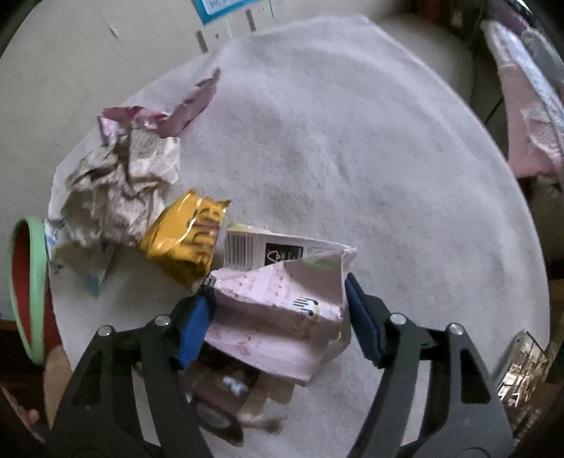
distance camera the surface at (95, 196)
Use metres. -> roughly 0.096 metres
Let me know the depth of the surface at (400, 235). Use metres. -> roughly 0.119 metres
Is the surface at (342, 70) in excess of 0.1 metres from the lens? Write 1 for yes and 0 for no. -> 1
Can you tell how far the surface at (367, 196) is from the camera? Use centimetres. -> roughly 12.9 centimetres
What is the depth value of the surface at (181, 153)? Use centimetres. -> roughly 15.6 centimetres
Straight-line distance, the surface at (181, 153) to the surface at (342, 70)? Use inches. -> roughly 6.5 inches
